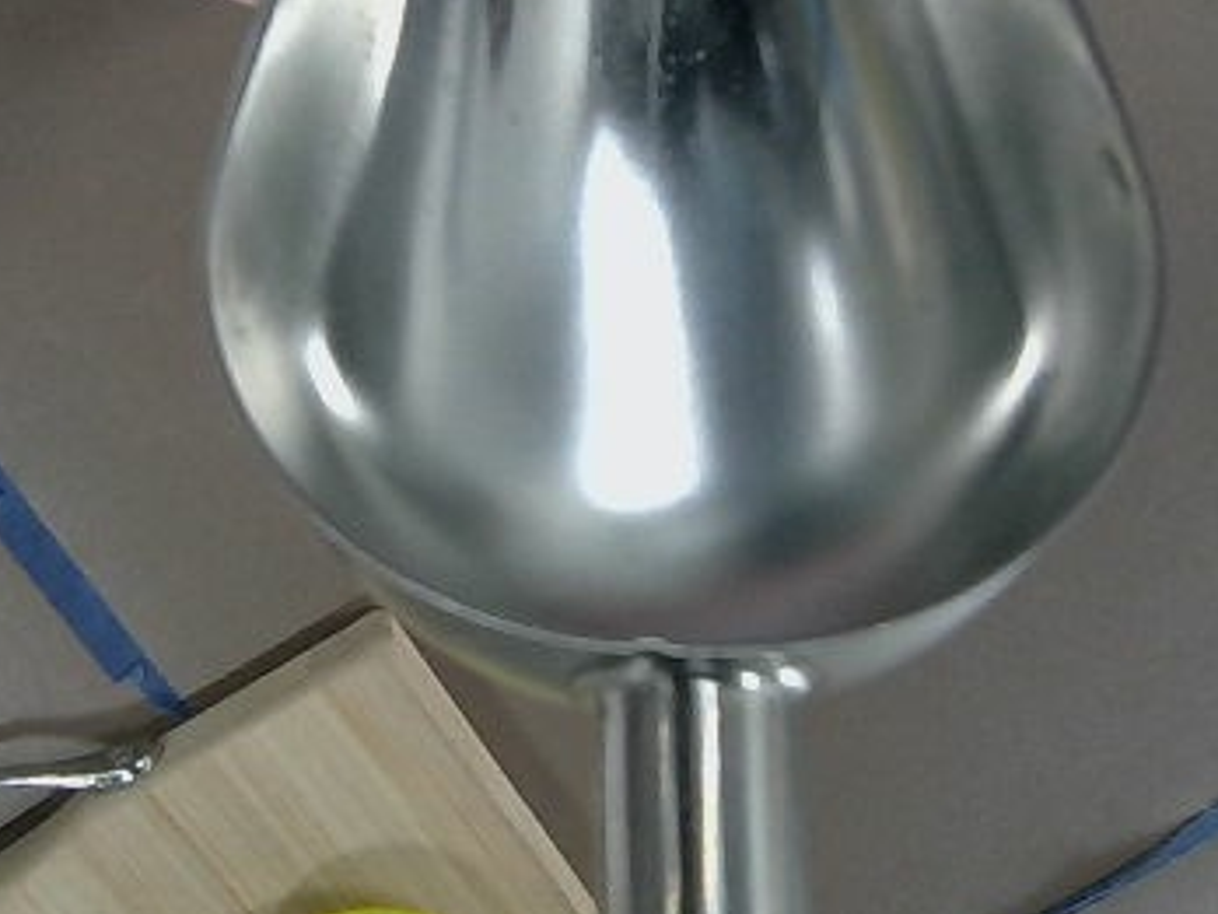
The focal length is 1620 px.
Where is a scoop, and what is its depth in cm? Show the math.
Position in the image: (687, 250)
Opposite edges: (367, 573), (1152, 236)
Apparent size = sqrt((1152 - 367)^2 + (573 - 236)^2) = 854 px
Physical size: about 6.8 cm
Distance = focal length * physical size / apparent size = 1620 * 6.8 / 854 = 12.9 cm
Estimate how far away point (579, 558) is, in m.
0.122
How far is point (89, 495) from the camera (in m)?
0.359
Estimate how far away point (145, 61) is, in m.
0.329
